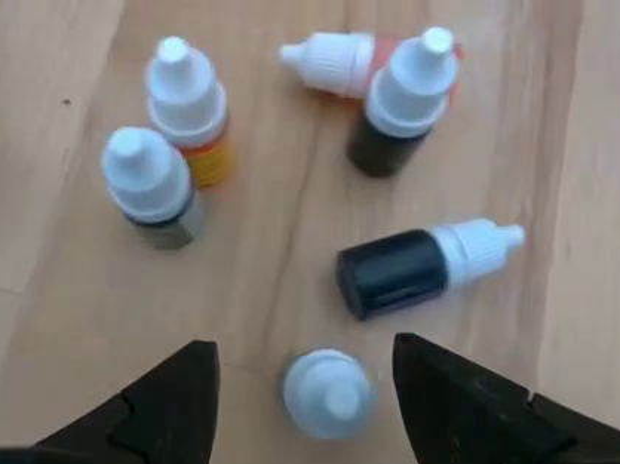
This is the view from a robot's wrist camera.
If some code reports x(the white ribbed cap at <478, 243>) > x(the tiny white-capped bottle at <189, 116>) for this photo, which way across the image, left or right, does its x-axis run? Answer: right
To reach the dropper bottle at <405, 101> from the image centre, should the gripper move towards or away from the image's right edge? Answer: towards
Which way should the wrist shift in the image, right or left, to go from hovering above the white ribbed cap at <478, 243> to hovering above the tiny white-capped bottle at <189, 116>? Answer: left
